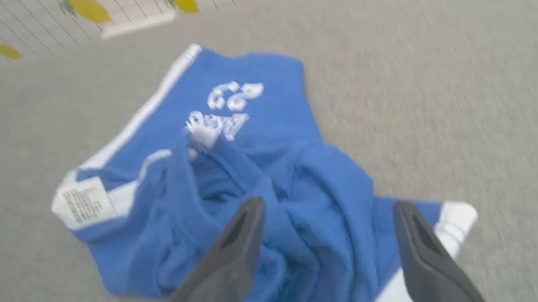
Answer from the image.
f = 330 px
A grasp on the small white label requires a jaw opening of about 3.4 cm.
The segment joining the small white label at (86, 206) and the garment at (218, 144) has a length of 9.7 cm.
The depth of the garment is 18.5 cm.
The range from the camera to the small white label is 20.1 cm.
